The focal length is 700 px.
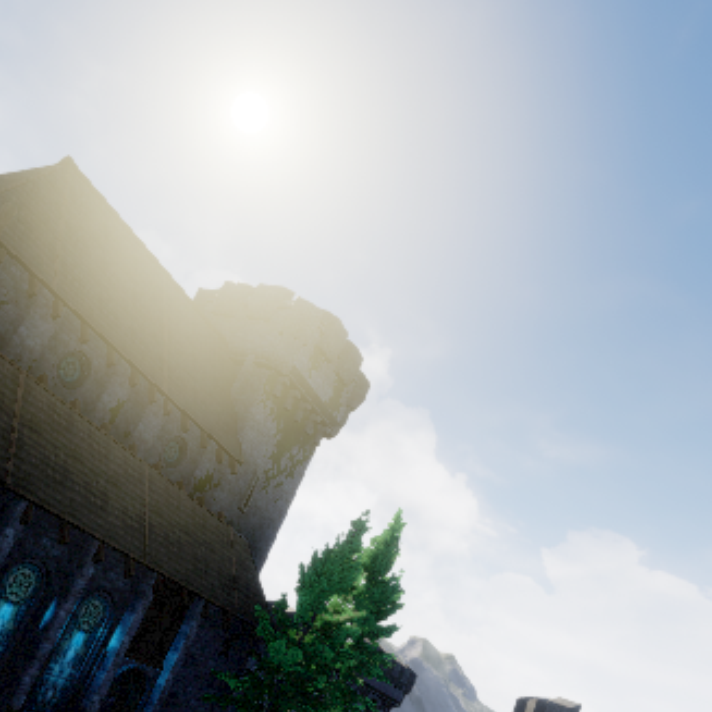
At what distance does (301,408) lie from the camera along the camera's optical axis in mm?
34049

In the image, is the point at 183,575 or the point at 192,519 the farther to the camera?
the point at 192,519

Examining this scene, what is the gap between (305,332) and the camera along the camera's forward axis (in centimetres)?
3255

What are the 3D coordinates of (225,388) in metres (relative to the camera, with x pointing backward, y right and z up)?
(-31.28, -6.02, -1.63)

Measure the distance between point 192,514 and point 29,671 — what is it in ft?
28.0

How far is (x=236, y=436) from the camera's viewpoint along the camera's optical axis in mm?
30411

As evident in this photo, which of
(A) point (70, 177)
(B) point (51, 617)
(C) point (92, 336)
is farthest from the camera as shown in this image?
(A) point (70, 177)

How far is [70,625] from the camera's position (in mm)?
19595

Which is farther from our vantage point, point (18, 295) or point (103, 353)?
point (103, 353)

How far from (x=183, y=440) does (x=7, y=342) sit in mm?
8813

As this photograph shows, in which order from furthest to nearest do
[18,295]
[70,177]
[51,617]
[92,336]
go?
1. [70,177]
2. [92,336]
3. [18,295]
4. [51,617]

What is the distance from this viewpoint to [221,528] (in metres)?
27.3

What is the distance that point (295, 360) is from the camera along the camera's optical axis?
3214 cm

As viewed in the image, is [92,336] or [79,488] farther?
[92,336]

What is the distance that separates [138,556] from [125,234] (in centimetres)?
1288

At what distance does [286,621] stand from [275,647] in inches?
80.8

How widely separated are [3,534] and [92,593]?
418 centimetres

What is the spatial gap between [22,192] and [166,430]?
9778mm

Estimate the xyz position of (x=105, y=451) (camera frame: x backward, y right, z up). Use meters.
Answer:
(-21.57, -8.07, -3.15)

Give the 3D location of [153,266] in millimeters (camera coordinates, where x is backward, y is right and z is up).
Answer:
(-28726, -8434, 3522)

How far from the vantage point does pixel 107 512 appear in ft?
67.1

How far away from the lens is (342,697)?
28924 mm

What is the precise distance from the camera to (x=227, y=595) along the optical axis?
25.6m
